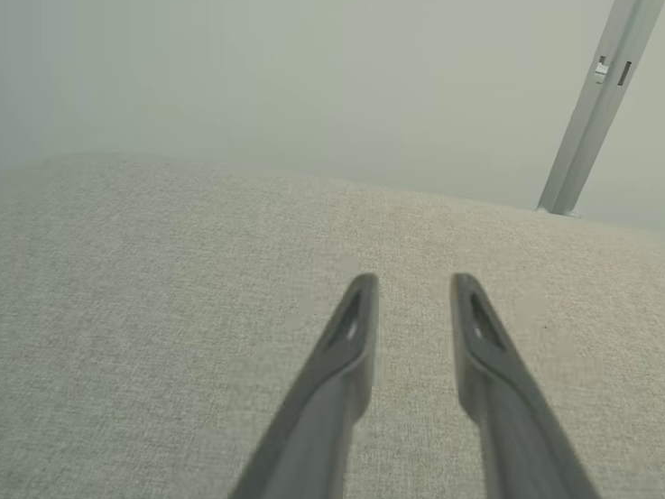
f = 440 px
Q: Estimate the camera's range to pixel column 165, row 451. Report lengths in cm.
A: 19.5 cm
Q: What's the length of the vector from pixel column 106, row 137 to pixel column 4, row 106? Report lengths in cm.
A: 16.0 cm
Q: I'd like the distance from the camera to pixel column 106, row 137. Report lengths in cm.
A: 77.9 cm
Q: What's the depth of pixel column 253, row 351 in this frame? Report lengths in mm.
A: 240 mm
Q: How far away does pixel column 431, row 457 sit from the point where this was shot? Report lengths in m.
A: 0.193 m
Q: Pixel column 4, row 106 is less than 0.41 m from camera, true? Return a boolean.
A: false
